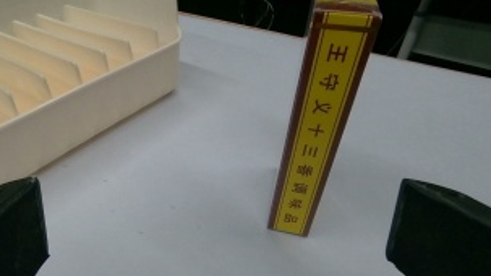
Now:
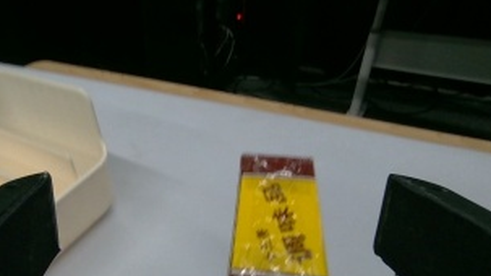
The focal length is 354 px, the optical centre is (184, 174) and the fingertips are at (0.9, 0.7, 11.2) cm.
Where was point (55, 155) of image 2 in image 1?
[141, 26]
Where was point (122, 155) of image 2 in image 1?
[182, 59]
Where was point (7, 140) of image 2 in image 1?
[93, 17]
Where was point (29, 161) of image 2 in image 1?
[113, 34]
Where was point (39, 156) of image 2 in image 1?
[123, 29]
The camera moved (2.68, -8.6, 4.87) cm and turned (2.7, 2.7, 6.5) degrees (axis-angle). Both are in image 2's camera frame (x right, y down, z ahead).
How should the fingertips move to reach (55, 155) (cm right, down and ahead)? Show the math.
Match in image 1: (141, 26)
Lens distortion: small
Corrected for the turn = (141, 26) rotated by (-2.7, -2.7, -6.5) degrees = (109, 51)
Parallax in y = 51 − 155 = -104 px
Pixels from centre = 51 − 174 = -123 px
Depth = (focal length × move down − pixels from centre × move ahead) / parallax = (354 × (-8.6) − (-123) × 4.87) / (-104) = (-3044.4 − (-599.01)) / (-104) = -2445.39 / (-104) = 23.5 cm
Right of the camera = (x − centre x) × depth / focal length = (55 − 184) × 23.5 / 354 = -8.6 cm
Down from the camera = (y − centre y) × depth / focal length = (155 − 174) × 23.5 / 354 = -1.3 cm
From the fingertips = (right, down, depth) − fingertips = (-8.6, -1.3, 23.5) − (0.9, 0.7, 11.2) = (-9.5, -2.0, 12.3) cm
Is that point where the fingertips would close? no
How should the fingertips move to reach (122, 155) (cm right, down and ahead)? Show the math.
Match in image 1: (182, 59)
Lens distortion: small
Corrected for the turn = (182, 59) rotated by (-2.7, -2.7, -6.5) degrees = (154, 79)
Parallax in y = 79 − 155 = -76 px
Pixels from centre = 79 − 174 = -95 px
Depth = (focal length × move down − pixels from centre × move ahead) / parallax = (354 × (-8.6) − (-95) × 4.87) / (-76) = (-3044.4 − (-462.65)) / (-76) = -2581.75 / (-76) = 34.0 cm
Right of the camera = (x − centre x) × depth / focal length = (122 − 184) × 34.0 / 354 = -6.0 cm
Down from the camera = (y − centre y) × depth / focal length = (155 − 174) × 34.0 / 354 = -1.8 cm
From the fingertips = (right, down, depth) − fingertips = (-6.0, -1.8, 34.0) − (0.9, 0.7, 11.2) = (-6.9, -2.5, 22.8) cm
Is that point where the fingertips would close? no
